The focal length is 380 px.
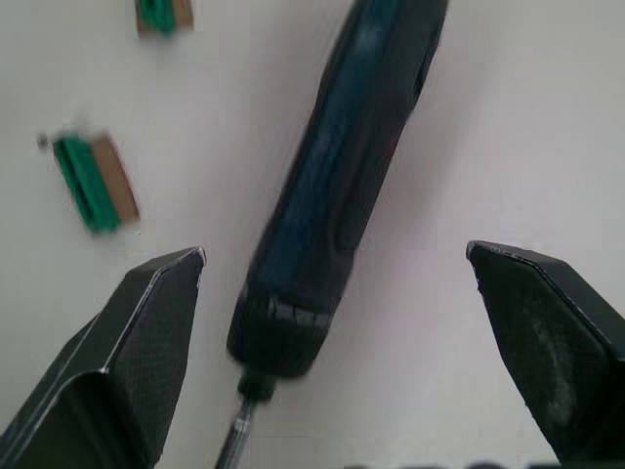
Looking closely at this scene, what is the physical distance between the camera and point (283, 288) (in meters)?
0.12

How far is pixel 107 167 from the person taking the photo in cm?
18.5

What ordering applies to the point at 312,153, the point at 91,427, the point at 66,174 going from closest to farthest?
the point at 91,427
the point at 312,153
the point at 66,174

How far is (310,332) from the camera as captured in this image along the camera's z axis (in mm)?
124

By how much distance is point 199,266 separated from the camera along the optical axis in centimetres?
10.4

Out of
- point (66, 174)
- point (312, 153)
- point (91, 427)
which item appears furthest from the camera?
point (66, 174)

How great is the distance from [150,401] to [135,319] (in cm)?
1.6

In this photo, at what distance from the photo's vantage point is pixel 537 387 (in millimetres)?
74

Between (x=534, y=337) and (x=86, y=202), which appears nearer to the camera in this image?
(x=534, y=337)

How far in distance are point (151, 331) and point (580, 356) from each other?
7.4 cm

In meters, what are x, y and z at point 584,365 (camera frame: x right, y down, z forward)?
(0.044, 0.022, 0.061)

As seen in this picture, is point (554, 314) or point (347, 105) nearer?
point (554, 314)

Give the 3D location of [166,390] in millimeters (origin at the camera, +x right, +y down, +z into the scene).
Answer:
(-29, 31, 75)

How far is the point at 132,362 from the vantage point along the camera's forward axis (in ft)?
0.20

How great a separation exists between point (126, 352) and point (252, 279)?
6.4cm

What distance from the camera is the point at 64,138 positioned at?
0.18m

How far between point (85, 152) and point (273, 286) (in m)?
0.13

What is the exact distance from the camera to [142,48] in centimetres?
19.8

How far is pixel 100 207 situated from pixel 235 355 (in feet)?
0.35

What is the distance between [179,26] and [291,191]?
4.99 inches

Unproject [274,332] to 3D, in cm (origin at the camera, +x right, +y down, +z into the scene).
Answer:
(-1.2, 3.2, 12.2)

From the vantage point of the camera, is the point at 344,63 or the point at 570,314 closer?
the point at 570,314

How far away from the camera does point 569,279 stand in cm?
7.0
